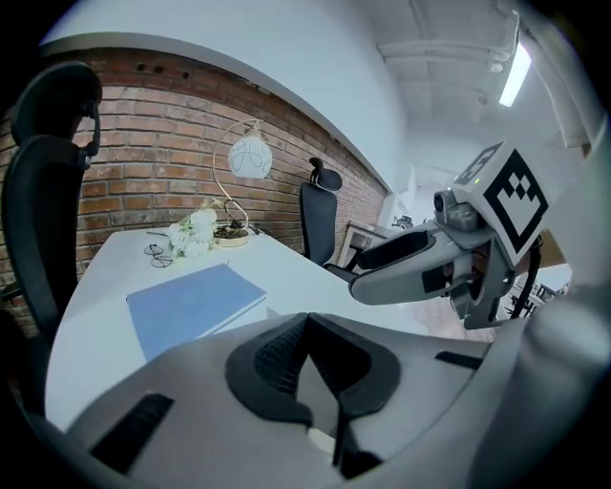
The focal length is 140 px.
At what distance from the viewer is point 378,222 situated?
2553 millimetres

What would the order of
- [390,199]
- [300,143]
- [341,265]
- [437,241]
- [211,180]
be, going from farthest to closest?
[390,199]
[341,265]
[300,143]
[211,180]
[437,241]

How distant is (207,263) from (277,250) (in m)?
0.222

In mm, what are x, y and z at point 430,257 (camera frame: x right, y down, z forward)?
(90, 10, 86)

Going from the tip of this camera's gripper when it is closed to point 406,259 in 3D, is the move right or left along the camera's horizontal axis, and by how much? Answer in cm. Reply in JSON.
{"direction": "right", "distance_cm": 7.3}

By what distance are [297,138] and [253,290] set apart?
2.850 ft

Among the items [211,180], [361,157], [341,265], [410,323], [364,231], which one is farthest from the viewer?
[341,265]

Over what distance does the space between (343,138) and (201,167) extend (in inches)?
35.91

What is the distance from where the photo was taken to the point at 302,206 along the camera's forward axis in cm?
68.9

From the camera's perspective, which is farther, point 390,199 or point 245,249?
point 390,199

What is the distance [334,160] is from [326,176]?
0.369 meters

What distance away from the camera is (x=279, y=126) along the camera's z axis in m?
0.635

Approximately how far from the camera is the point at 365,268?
189mm

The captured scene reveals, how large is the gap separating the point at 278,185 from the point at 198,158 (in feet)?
1.429

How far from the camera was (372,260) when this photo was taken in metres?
0.181

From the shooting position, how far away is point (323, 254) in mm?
918

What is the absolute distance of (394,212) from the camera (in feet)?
8.532

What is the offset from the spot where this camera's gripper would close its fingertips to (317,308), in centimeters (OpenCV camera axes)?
(1.3, 7.2, 15.1)

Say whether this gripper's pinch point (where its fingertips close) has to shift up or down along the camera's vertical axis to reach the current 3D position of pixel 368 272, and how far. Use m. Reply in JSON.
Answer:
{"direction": "up", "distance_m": 0.028}

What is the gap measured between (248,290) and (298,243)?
85.6 centimetres

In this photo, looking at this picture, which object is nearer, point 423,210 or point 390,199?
point 390,199

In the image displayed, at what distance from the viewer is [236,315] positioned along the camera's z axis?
19.8 cm

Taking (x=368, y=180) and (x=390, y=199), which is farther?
(x=390, y=199)

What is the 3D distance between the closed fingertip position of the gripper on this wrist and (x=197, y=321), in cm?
18.1

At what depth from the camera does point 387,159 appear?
157.9 cm

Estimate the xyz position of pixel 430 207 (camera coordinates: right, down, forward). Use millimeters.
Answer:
(4743, -1374, 4447)

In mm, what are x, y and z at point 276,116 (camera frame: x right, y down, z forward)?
(-156, -659, 599)
